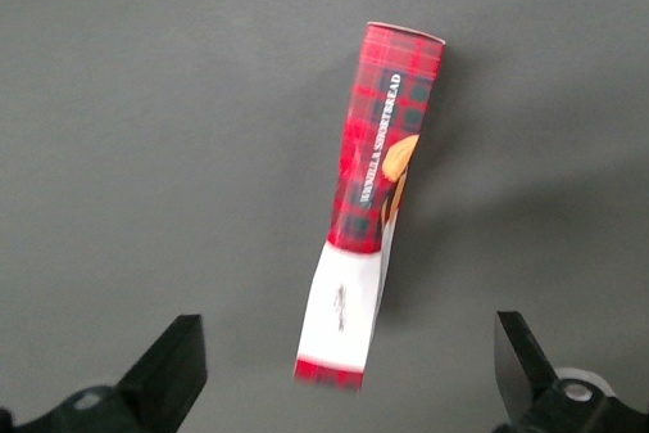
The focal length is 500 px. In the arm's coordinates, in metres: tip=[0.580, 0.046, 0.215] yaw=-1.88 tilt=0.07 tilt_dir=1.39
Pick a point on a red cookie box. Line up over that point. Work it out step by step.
Red cookie box: at (373, 190)
Spot straight below the gripper: (373, 222)
Error right in the picture ≈ 0.001 m
Error up in the picture ≈ 0.018 m
Picture right, in the arm's axes = (cos(yaw), sin(yaw)) = (cos(-1.88), sin(-1.88)) = (-0.304, -0.953)
Picture up, in the arm's axes = (-sin(yaw), cos(yaw)) = (0.953, -0.304)
Move = error right × picture right + error up × picture up = 0.001 × (-0.304, -0.953) + 0.018 × (0.953, -0.304) = (0.017, -0.006) m
Goal = tip + move = (0.580, 0.046) + (0.017, -0.006) = (0.597, 0.040) m
Distance to move = √(0.017² + (-0.006)²) = 0.018 m
Lined up to begin with (within 0.02 m)? 0.018 < 0.02, so yes
